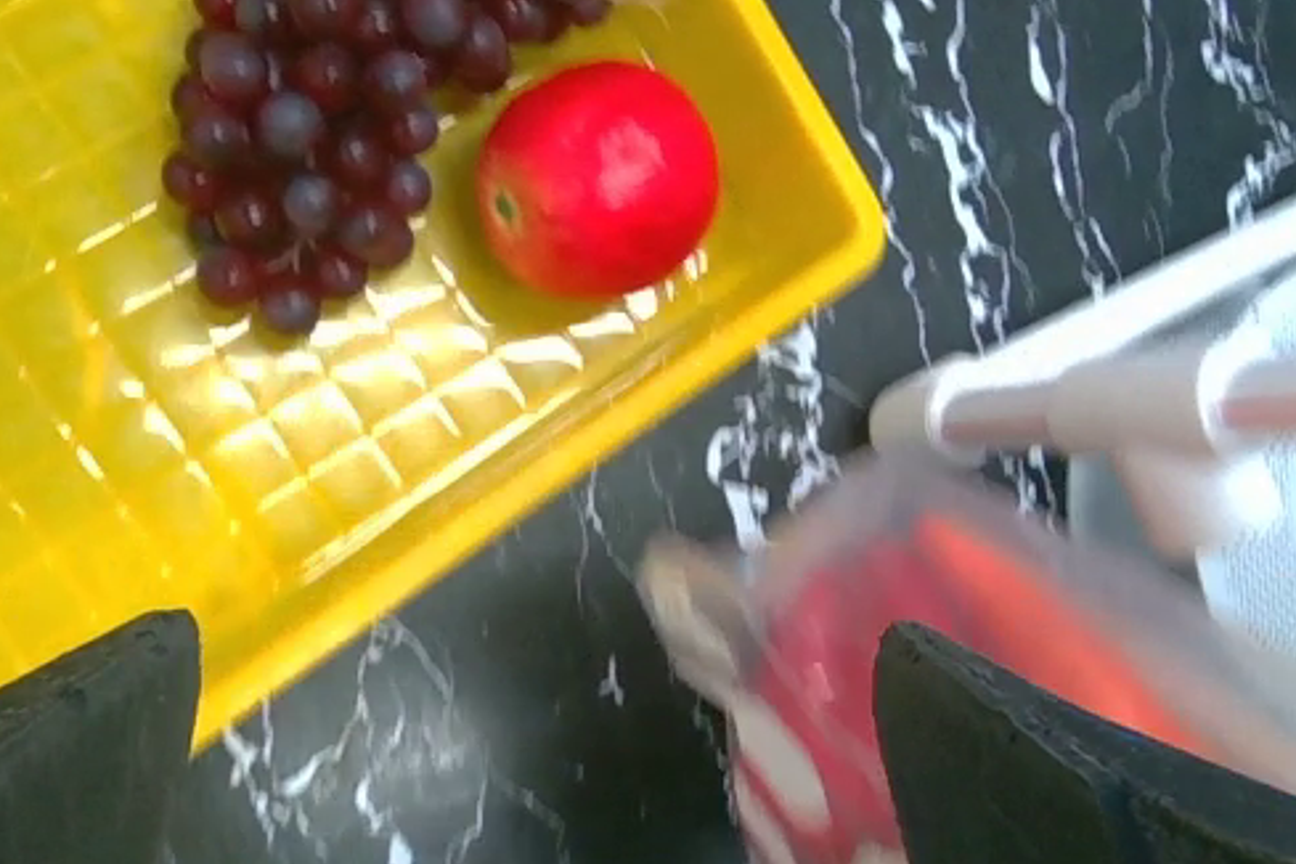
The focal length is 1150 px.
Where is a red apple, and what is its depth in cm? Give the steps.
Location: (597, 162)
Edge pixels: (478, 180), (719, 180)
Apparent span = 719 − 478 = 241 px
Physical span ≈ 7.9 cm
Depth = focal length × physical span / apparent span = 1150 × 7.9 / 241 = 37.7 cm
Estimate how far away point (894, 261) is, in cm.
47.6
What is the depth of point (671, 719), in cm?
44.5
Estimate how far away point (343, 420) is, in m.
0.406
